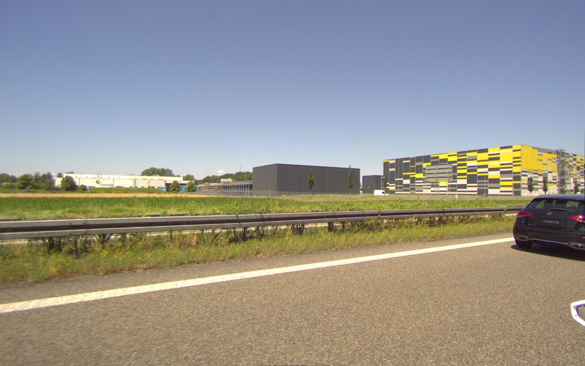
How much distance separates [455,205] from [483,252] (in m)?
5.92

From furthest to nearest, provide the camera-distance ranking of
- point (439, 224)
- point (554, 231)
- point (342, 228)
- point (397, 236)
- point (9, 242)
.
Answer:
point (439, 224)
point (342, 228)
point (397, 236)
point (9, 242)
point (554, 231)

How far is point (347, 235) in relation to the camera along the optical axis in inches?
338

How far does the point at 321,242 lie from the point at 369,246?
3.78ft

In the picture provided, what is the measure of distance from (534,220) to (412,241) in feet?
9.73

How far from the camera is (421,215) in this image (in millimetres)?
11234

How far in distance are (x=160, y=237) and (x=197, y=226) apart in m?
0.85

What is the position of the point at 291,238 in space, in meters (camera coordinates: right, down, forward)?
(-0.07, 1.34, 7.84)

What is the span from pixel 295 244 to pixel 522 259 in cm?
477

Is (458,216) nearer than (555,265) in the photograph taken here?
No

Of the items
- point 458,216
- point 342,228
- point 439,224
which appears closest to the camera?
point 342,228

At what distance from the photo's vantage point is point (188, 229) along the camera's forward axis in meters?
7.27

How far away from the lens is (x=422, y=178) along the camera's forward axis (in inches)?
1856

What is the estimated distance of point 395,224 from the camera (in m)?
9.99

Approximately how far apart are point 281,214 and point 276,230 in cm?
58

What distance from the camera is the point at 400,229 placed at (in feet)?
30.3

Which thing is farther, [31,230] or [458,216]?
[458,216]

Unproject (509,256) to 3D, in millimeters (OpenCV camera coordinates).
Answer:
(4867, 1536, 6786)

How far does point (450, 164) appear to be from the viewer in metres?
44.4

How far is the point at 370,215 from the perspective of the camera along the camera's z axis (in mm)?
9736

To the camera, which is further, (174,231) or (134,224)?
(174,231)

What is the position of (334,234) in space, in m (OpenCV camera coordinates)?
(1.10, 1.32, 8.35)

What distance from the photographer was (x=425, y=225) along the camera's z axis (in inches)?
423
